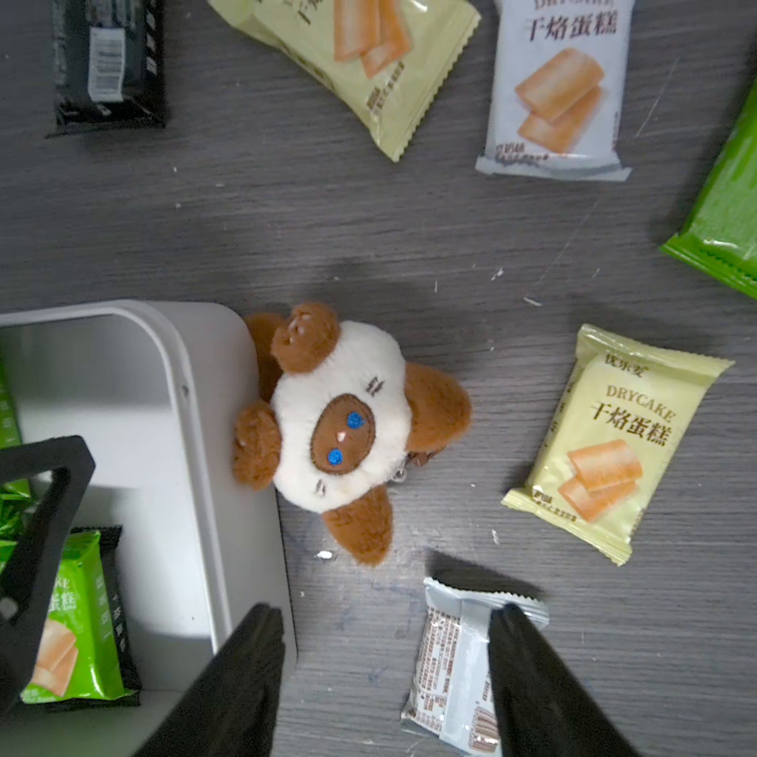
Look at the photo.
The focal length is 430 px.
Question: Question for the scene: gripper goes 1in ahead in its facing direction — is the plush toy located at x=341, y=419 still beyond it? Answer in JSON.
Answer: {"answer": true}

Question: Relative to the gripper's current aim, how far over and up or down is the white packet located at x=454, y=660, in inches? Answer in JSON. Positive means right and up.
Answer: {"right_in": 0.9, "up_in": -3.9}

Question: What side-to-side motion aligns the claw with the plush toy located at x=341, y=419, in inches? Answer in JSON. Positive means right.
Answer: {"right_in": -0.9}

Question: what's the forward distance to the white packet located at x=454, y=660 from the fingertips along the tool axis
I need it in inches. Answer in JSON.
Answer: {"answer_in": 2.1}

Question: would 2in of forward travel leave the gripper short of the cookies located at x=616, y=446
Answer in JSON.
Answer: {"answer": true}

